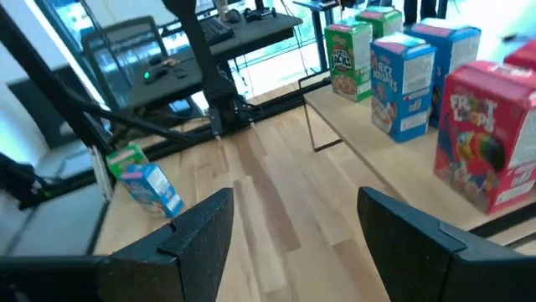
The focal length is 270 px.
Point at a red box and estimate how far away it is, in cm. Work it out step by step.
Pixel: (484, 163)
Edges: (484, 61), (484, 208)
Size in the image = 208 − 61 = 147 px
Actual size ≈ 13.4 cm
Depth = focal length × actual size / size in the image = 270 × 13.4 / 147 = 24.6 cm
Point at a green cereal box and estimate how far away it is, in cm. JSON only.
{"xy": [348, 33], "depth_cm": 41.2}
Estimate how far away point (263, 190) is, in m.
0.584
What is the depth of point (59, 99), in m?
0.639
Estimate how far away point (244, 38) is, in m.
1.117
